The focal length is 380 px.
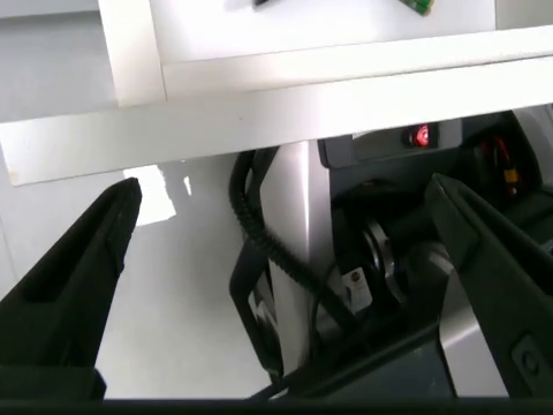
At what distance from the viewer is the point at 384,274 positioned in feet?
1.670

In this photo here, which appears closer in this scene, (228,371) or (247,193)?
(247,193)

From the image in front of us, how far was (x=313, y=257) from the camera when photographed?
0.445m

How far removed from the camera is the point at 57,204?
56.1 centimetres

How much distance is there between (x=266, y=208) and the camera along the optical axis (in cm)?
44.7

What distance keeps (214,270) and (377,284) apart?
0.900 feet

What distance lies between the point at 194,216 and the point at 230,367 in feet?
0.976

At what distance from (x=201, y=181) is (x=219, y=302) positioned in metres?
0.215

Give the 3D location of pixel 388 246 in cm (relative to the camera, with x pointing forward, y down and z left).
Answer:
(50.6, 5.2, -14.7)

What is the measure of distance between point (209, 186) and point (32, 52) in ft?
1.033

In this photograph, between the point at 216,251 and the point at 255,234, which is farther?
the point at 216,251

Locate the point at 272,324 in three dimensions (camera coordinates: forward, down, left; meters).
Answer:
(0.485, 0.152, 0.007)

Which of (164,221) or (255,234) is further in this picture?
(164,221)

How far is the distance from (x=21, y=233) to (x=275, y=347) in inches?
16.57

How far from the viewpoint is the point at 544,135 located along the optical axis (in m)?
0.528

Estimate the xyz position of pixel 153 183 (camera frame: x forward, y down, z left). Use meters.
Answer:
(0.583, -0.037, 0.195)

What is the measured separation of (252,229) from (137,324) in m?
0.320

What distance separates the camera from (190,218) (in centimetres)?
60.9

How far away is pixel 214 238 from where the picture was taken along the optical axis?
628 mm

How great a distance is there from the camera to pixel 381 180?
0.471 metres

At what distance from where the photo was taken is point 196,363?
26.11 inches
